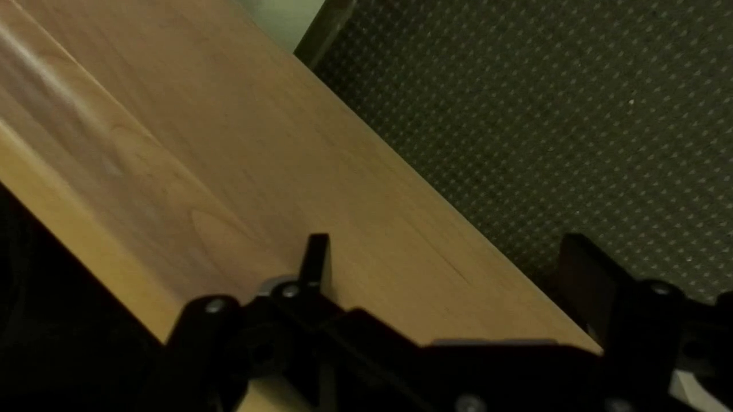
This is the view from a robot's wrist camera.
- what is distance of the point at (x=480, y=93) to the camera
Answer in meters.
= 0.800
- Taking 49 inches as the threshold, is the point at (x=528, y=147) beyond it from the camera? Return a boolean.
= False
